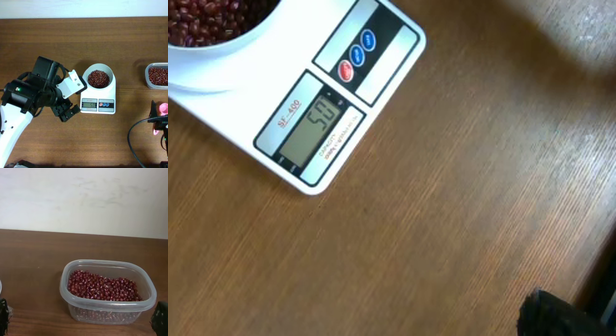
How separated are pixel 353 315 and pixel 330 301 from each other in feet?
0.067

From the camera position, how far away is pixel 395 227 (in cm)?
32.0

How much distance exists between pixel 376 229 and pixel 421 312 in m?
0.074

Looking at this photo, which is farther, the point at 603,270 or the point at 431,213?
the point at 603,270

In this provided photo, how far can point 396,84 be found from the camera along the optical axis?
310 mm

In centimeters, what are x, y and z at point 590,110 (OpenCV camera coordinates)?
(16.2, -4.8, 35.8)

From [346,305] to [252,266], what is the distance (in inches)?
3.05

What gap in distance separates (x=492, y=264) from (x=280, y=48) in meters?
0.232

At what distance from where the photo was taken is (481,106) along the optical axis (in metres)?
0.339

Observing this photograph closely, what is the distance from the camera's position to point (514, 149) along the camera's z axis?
1.125ft

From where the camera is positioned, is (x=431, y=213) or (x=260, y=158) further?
(x=431, y=213)

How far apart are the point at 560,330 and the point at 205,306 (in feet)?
0.898

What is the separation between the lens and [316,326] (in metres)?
0.304

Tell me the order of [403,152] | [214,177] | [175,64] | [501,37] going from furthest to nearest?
[501,37]
[403,152]
[214,177]
[175,64]

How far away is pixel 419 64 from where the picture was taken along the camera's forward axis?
1.083ft

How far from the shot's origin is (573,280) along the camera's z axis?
348mm

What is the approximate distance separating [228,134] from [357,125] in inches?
3.72

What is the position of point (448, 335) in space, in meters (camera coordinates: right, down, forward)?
(0.043, 0.131, 0.325)

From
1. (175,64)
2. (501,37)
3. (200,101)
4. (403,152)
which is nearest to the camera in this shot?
(175,64)

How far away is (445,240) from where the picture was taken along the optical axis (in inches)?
12.90

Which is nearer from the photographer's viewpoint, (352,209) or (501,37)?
(352,209)

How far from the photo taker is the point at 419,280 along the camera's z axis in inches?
12.68

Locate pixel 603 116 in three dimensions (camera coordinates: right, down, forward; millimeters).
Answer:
(174, -43, 360)
